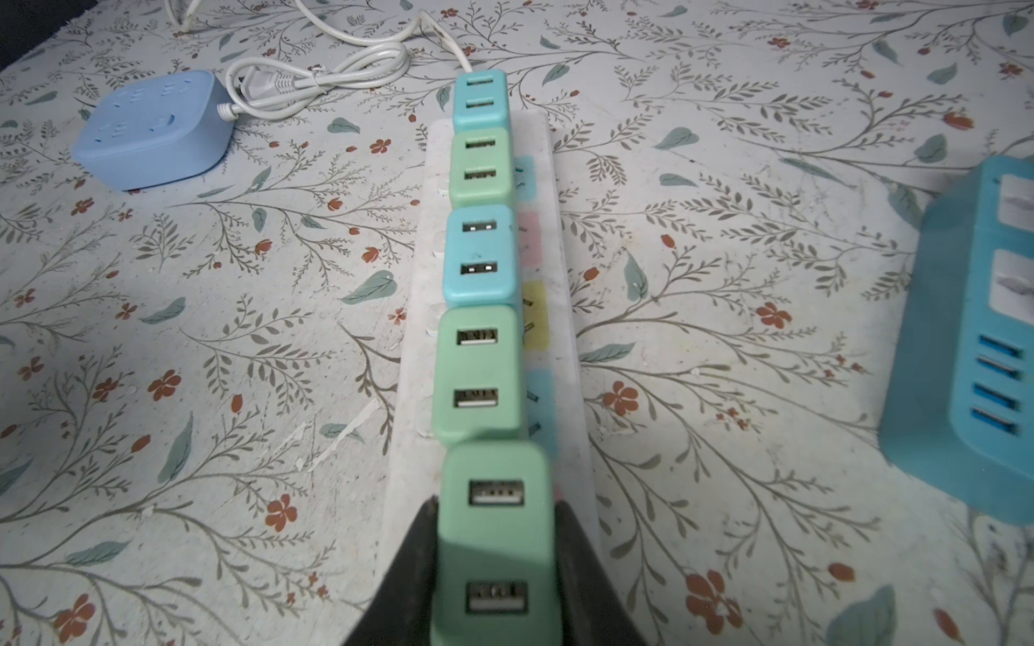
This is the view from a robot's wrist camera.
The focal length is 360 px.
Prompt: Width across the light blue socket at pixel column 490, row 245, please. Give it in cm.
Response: About 2.5cm, judging by the image.

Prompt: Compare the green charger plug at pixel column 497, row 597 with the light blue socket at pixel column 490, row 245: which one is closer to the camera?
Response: It looks like the green charger plug is nearer.

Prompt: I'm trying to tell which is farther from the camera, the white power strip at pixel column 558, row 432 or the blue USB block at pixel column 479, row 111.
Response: The blue USB block is the farther one.

